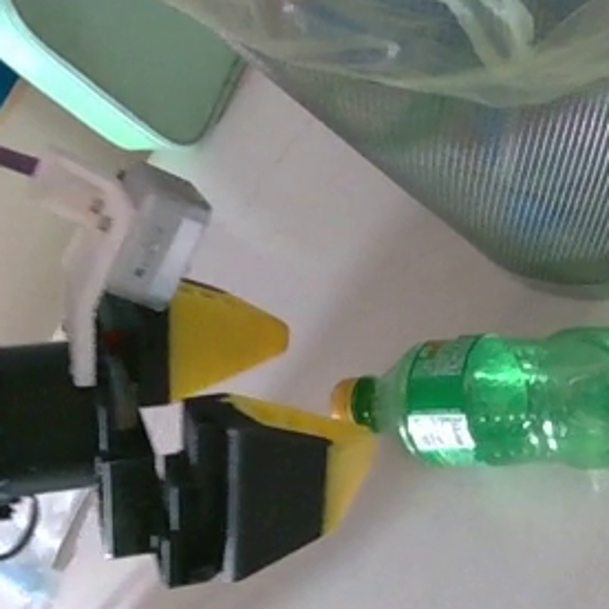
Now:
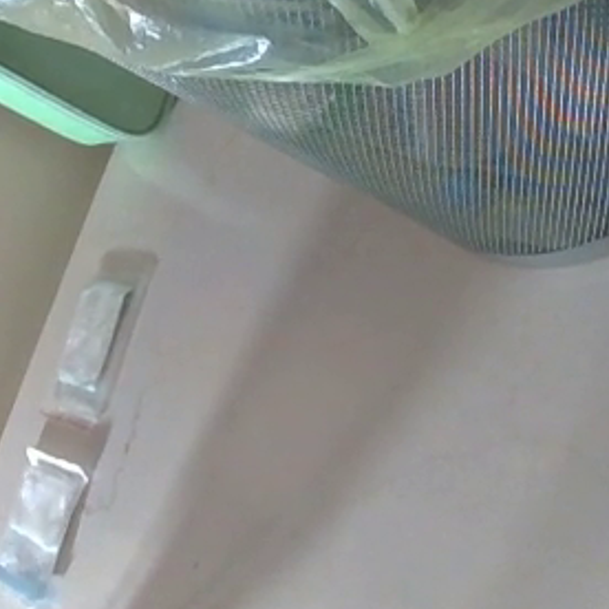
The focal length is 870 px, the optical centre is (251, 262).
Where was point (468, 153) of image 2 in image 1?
[540, 187]
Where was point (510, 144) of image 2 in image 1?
[581, 183]
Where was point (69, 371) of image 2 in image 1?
hidden
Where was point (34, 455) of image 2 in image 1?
hidden
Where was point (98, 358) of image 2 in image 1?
hidden
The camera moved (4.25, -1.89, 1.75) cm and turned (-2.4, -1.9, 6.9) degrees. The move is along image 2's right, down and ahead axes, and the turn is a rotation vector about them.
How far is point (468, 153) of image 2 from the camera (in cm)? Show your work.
Same point in image 1: (540, 187)
Lens distortion: small
With the camera's turn undone = (540, 187) rotated by (2.4, 1.9, -6.9) degrees = (560, 113)
Shift in x = 560 - 468 = 92 px
Pixels from centre = 560 - 251 = 309 px
Depth = (focal length * move right - pixels from centre * move ahead) / shift = (870 * 4.25 - 309 * 1.75) / 92 = (3697.5 - 540.75) / 92 = 3156.75 / 92 = 34.3 cm
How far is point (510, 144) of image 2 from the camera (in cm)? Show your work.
Same point in image 1: (581, 183)
Lens distortion: small
With the camera's turn undone = (581, 183) rotated by (2.4, 1.9, -6.9) degrees = (602, 103)
Shift in x = 602 - 510 = 92 px
Pixels from centre = 602 - 251 = 351 px
Depth = (focal length * move right - pixels from centre * move ahead) / shift = (870 * 4.25 - 351 * 1.75) / 92 = (3697.5 - 614.25) / 92 = 3083.25 / 92 = 33.5 cm
